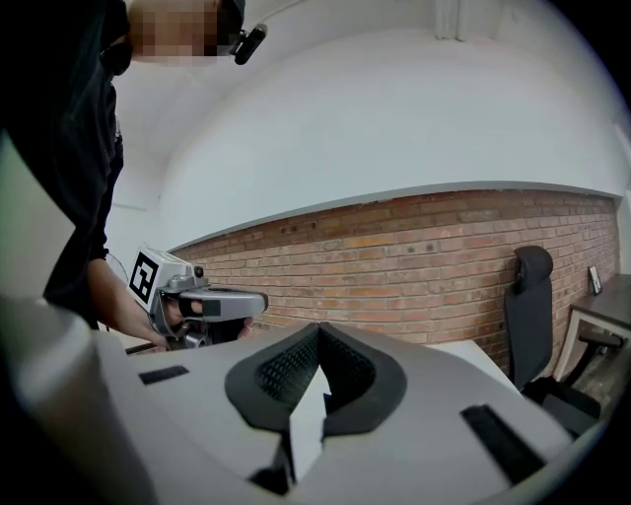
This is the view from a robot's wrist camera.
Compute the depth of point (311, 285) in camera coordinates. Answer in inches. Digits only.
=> 30.4
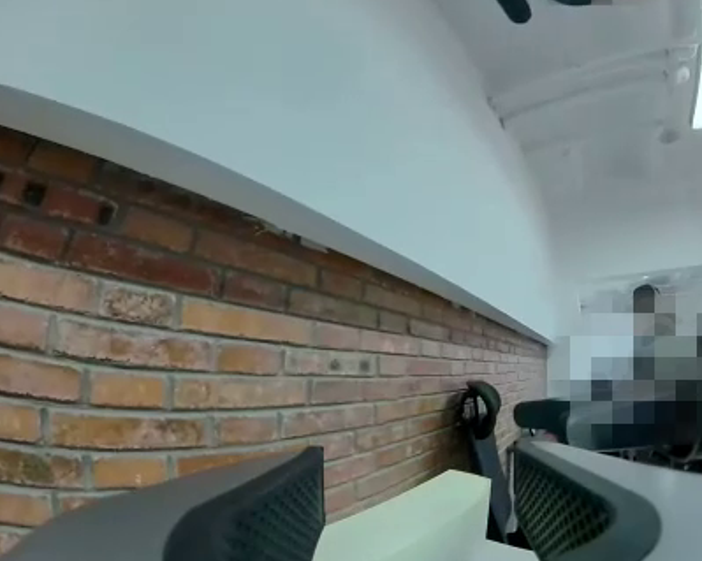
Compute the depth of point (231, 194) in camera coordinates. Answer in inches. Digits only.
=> 15.8
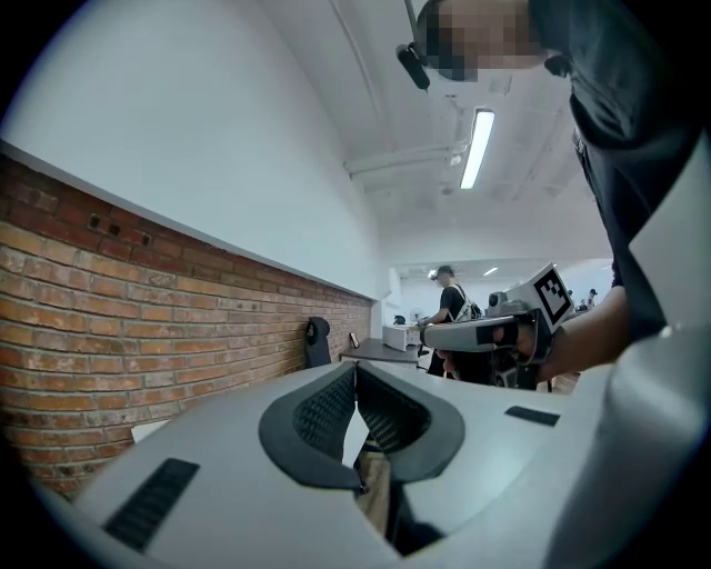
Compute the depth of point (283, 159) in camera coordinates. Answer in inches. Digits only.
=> 31.4
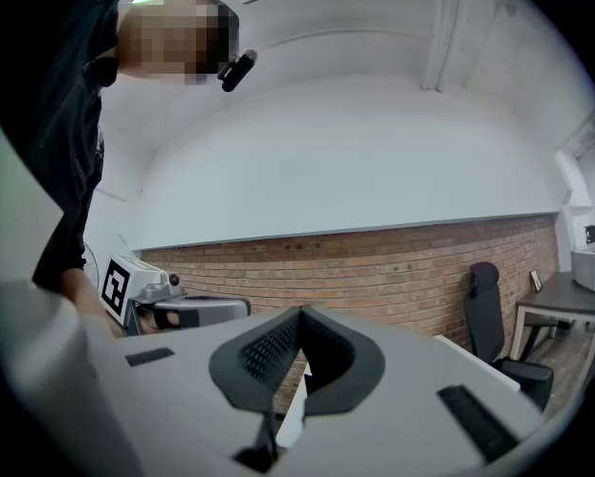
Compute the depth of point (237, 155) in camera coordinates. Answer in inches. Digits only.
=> 41.0
